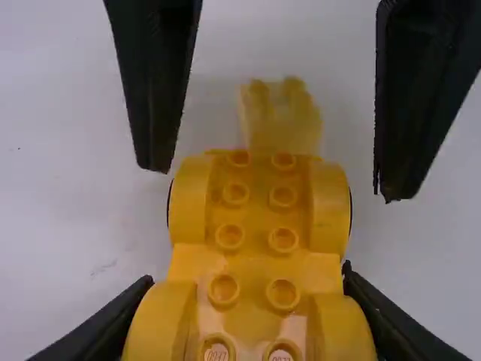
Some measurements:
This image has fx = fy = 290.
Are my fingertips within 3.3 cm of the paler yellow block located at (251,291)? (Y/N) Y
